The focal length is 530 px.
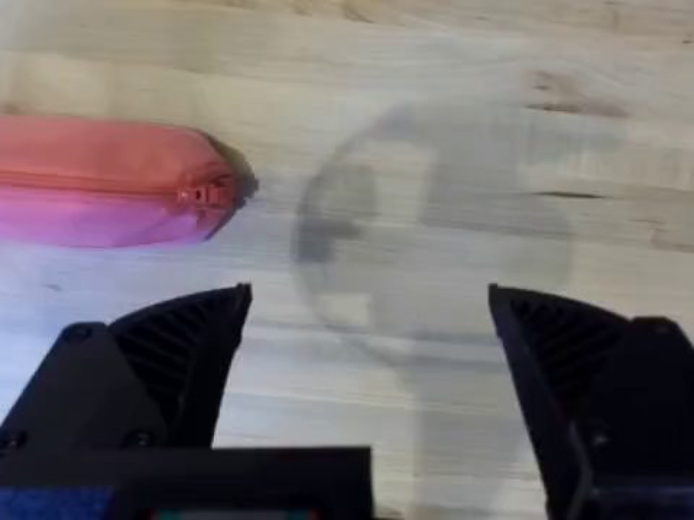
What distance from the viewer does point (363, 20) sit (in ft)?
1.185

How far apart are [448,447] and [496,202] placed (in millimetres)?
197

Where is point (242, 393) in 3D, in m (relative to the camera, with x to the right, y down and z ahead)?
(-0.081, 0.104, 0.416)

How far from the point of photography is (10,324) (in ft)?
1.343

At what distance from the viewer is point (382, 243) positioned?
39.0 cm

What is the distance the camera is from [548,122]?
37.1 cm

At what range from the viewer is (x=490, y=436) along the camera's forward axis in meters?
0.418

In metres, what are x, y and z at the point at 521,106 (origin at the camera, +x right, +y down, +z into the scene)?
(0.124, -0.109, 0.369)

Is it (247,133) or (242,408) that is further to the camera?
(242,408)

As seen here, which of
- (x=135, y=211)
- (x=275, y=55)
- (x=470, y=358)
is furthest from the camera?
(x=470, y=358)

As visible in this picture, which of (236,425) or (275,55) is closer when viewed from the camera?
(275,55)

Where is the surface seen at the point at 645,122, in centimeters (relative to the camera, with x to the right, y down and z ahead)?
(21.3, -9.9, 36.9)

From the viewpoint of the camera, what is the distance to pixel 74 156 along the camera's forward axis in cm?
30.5

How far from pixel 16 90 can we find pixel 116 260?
13.6 centimetres

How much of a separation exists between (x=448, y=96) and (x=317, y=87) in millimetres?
93

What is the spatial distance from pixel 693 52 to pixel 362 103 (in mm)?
234

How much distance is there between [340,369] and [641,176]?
10.41 inches

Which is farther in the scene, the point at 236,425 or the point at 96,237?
the point at 236,425

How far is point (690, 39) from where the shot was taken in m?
0.358

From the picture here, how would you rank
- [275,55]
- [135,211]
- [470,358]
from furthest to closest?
[470,358] → [275,55] → [135,211]

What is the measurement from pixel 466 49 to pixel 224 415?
12.87 inches

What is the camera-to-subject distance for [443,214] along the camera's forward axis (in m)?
0.385

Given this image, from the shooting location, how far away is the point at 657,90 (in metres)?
0.365
